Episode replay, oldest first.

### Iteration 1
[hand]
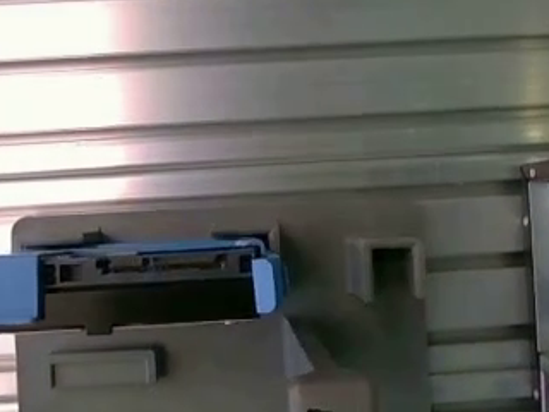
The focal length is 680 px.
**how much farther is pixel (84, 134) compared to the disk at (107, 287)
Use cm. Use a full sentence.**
Relative to the disk at (107, 287), pixel (84, 134) is further back by 15.3cm.

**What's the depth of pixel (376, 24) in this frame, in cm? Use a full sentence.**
Relative to the camera, pixel (376, 24) sits at a depth of 37.3cm.

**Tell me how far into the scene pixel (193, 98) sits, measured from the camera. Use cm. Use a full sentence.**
The depth of pixel (193, 98) is 36.7cm.

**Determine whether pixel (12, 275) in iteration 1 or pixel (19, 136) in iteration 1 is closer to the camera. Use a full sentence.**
Pixel (12, 275) in iteration 1 and pixel (19, 136) in iteration 1 differ in depth, and the closer of them is pixel (12, 275) in iteration 1.

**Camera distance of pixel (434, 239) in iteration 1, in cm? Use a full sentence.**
Pixel (434, 239) in iteration 1 appears at a camera distance of 37.4cm.


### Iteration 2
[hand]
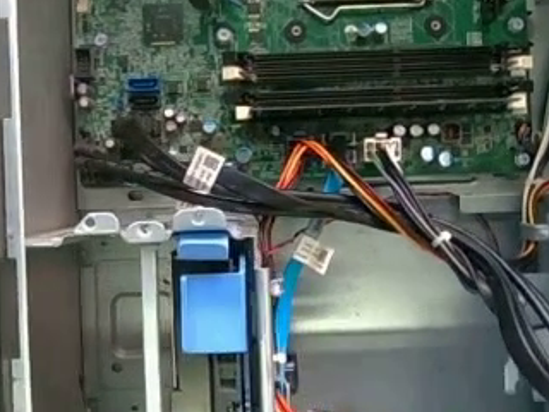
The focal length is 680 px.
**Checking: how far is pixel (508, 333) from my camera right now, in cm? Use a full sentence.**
Seen from the camera, pixel (508, 333) lies at a depth of 27.5cm.

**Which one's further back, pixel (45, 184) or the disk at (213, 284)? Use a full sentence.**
From the camera's viewpoint, the farther of pixel (45, 184) and the disk at (213, 284) is pixel (45, 184).

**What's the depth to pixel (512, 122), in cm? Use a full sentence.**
Pixel (512, 122) appears at a camera distance of 36.7cm.

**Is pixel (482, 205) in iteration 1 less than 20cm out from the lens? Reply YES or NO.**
NO

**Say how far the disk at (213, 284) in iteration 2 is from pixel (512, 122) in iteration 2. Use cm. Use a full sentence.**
A straight line from the disk at (213, 284) in iteration 2 to pixel (512, 122) in iteration 2 would be 21.8cm long.

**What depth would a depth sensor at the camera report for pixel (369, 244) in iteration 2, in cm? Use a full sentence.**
The z-distance from the camera to pixel (369, 244) in iteration 2 is 38.2cm.

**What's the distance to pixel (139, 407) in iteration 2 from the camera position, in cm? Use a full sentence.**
The distance from the camera to pixel (139, 407) in iteration 2 is 37.6cm.

